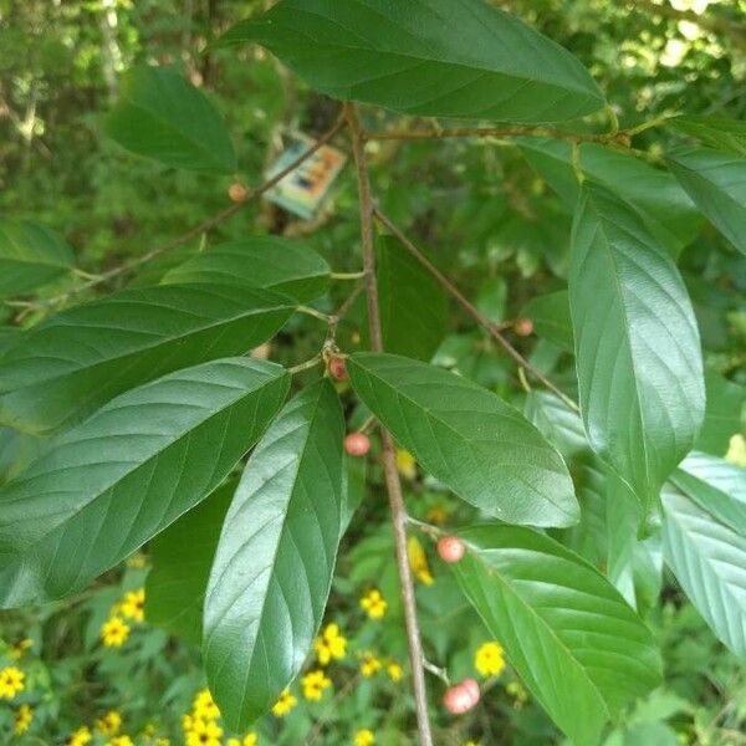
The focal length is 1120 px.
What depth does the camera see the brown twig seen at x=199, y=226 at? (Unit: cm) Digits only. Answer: 40.1
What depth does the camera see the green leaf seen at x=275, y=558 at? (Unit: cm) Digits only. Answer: 29.6
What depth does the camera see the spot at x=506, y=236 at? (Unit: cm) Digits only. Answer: 50.3
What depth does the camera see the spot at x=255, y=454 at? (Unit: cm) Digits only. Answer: 29.6
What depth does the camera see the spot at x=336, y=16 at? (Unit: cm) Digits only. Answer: 29.3
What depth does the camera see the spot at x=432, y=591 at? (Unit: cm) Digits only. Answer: 54.2
